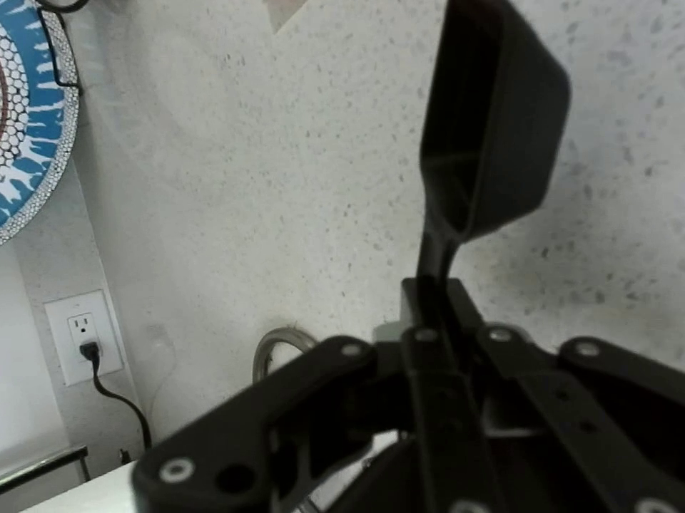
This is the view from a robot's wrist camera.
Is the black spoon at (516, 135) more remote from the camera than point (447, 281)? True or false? false
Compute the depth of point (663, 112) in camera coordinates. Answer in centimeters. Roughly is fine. 13 cm or so.
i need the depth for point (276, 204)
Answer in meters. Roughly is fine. 0.31 m from the camera.
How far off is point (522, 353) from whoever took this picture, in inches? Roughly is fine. About 5 in.
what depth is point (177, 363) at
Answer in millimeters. 564 mm from the camera.
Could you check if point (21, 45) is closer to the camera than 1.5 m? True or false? true
